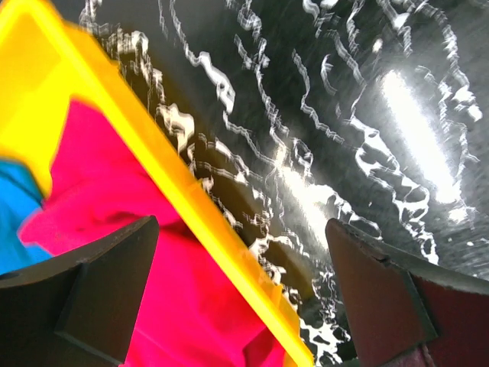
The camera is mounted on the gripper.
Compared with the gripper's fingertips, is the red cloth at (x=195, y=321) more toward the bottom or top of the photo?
Bottom
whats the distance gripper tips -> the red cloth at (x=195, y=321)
About 5.8 inches
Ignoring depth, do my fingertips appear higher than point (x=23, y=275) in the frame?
Yes
